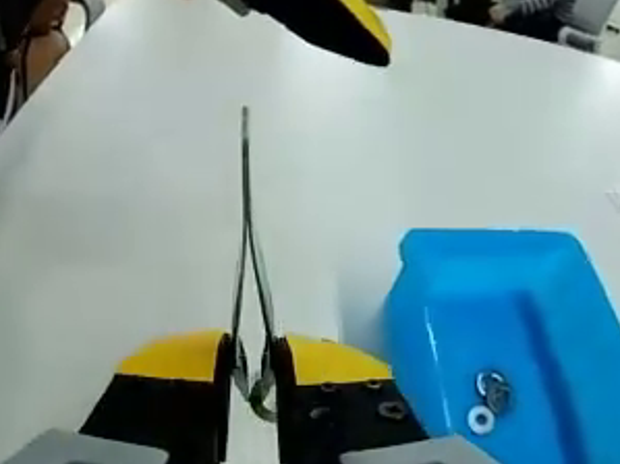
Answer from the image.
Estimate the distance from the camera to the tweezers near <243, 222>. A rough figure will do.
Close to 28 cm.
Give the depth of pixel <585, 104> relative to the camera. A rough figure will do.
Looks like 52 cm.
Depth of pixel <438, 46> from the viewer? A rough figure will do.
The camera is 57 cm from pixel <438, 46>.
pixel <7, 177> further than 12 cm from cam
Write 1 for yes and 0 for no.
1
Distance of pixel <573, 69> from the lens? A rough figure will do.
It's roughly 63 cm from the lens.
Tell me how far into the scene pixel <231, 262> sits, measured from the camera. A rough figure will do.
I'd estimate 26 cm.
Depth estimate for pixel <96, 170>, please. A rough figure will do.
I'd say 29 cm.
